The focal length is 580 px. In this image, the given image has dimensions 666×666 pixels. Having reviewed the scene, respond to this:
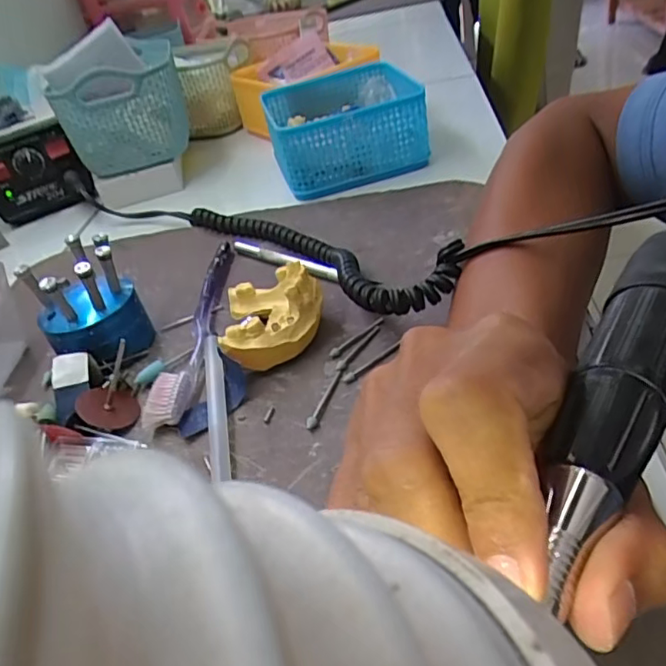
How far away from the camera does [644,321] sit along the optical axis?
0.538 ft

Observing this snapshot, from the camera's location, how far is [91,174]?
0.57 metres

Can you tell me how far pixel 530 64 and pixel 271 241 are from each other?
0.75m

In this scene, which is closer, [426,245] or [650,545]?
[650,545]

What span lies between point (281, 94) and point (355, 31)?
1.661 feet

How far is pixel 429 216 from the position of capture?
0.43m

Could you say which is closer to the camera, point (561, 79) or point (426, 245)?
point (426, 245)

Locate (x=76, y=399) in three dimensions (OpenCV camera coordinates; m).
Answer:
(-0.141, 0.037, 0.322)

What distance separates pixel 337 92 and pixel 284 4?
3.129ft

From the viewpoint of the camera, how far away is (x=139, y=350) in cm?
36.1

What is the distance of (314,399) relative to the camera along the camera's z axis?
0.30 m

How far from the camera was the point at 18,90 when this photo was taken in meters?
0.74

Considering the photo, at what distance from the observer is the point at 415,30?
1.02 metres

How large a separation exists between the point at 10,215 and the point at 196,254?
10.07 inches

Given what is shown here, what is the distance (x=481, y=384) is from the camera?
0.12 metres

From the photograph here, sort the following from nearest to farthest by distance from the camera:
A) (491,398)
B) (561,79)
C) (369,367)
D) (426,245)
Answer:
1. (491,398)
2. (369,367)
3. (426,245)
4. (561,79)

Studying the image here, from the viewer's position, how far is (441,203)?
44.7 cm

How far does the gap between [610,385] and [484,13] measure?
125.9cm

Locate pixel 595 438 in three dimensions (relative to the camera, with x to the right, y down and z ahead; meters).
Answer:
(0.064, 0.026, 0.143)

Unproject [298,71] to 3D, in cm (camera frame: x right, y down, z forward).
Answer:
(-3.9, -30.0, 67.1)

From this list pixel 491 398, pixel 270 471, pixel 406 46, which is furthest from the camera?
pixel 406 46

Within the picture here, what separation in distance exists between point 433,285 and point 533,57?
83.3 centimetres

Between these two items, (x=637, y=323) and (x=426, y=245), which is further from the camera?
(x=426, y=245)
